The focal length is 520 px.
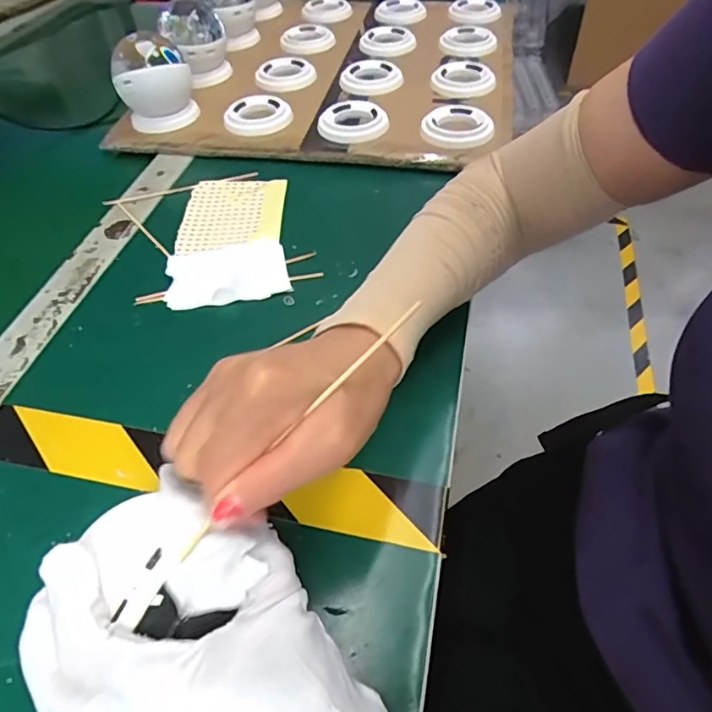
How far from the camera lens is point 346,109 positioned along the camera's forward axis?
22.23 inches

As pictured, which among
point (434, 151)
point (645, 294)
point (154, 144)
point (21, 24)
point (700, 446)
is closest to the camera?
point (700, 446)

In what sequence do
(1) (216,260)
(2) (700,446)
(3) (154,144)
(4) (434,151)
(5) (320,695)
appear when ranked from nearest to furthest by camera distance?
1. (5) (320,695)
2. (2) (700,446)
3. (1) (216,260)
4. (4) (434,151)
5. (3) (154,144)

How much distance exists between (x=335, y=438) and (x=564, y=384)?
5.762 ft

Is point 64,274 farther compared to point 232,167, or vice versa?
point 232,167

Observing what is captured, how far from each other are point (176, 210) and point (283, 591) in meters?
0.39

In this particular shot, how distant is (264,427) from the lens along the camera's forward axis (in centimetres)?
20.5

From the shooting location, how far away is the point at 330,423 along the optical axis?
212 millimetres

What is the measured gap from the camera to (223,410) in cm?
20.8

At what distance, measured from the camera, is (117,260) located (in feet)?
1.47

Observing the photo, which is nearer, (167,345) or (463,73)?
(167,345)

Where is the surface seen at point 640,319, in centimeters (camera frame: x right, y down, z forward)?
(78.5, -10.2, 144.9)

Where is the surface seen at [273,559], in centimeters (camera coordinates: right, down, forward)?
(-3.6, 8.8, 22.6)

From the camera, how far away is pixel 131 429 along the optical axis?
335 millimetres

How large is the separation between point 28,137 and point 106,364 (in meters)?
0.44

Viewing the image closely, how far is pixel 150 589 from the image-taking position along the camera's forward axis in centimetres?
19.5

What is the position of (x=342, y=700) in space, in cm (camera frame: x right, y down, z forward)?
(-0.5, 12.9, 19.7)

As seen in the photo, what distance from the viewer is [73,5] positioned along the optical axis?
1.11 metres

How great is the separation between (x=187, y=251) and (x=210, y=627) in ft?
1.08

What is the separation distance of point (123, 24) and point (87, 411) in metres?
1.26

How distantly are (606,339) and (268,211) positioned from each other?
160.0cm

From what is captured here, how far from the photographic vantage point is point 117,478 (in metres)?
0.31

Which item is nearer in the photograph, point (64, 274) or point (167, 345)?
point (167, 345)
